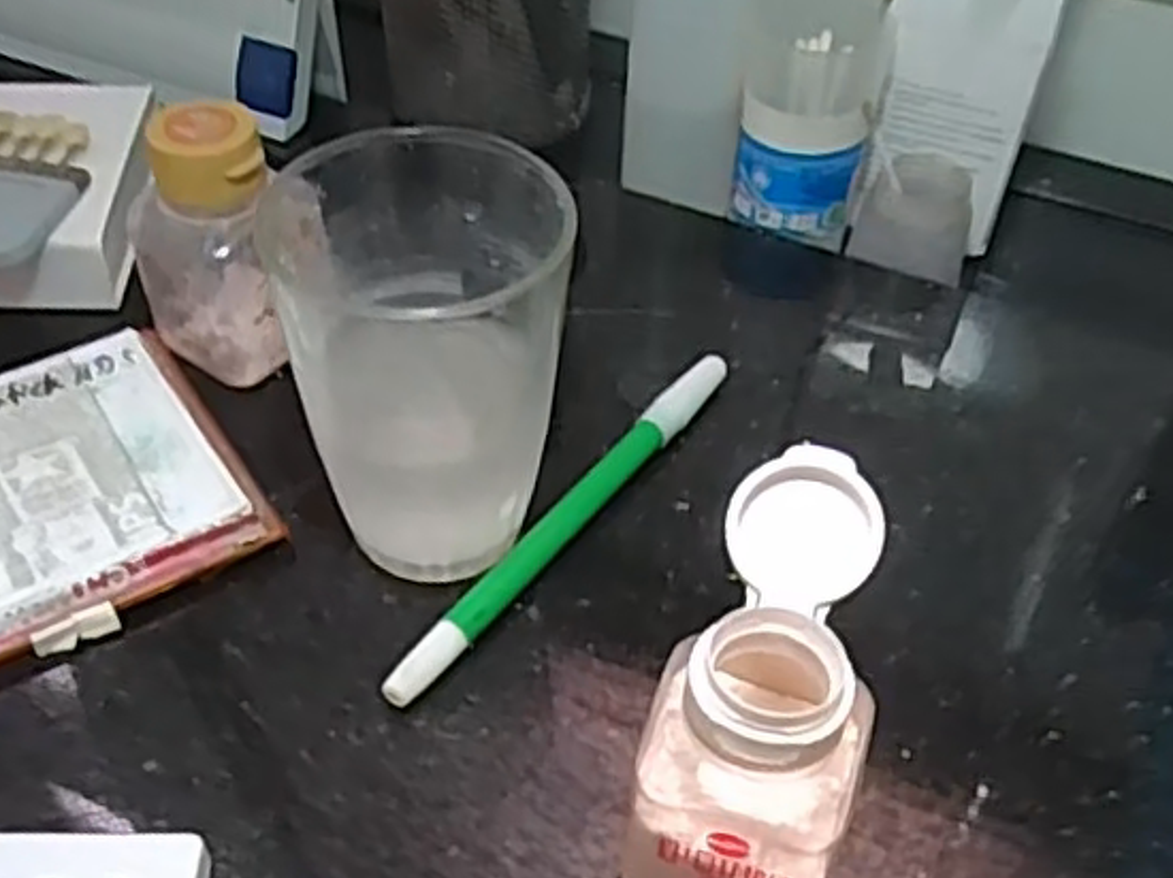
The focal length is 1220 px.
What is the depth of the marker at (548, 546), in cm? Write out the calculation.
Opposite edges: (724, 357), (386, 701)
Real size across the view ~ 12.7 cm
Size in pixels = sqrt((724 - 386)**2 + (701 - 357)**2) = 482 px
Distance = focal length * real size / size in pixels = 1220 * 12.7 / 482 = 32.1 cm
